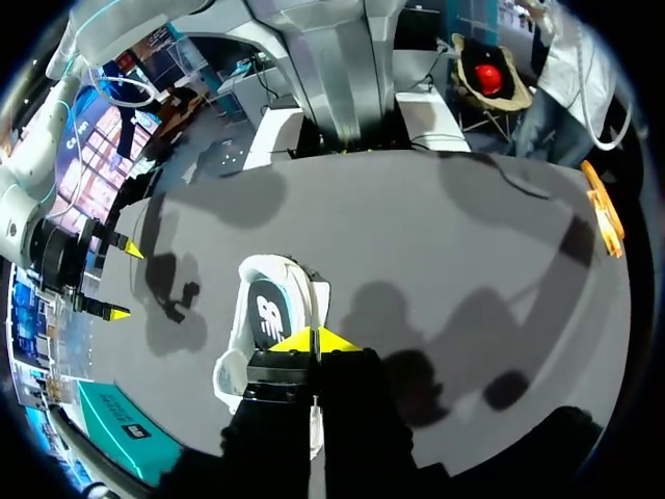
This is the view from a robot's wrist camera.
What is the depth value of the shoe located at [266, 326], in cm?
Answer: 22.9 cm
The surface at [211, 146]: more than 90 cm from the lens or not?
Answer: yes
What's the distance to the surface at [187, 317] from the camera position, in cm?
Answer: 33.7 cm
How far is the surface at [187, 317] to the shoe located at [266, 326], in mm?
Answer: 221 mm
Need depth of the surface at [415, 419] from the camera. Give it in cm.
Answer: 20.0 cm
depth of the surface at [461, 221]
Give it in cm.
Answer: 28.1 cm
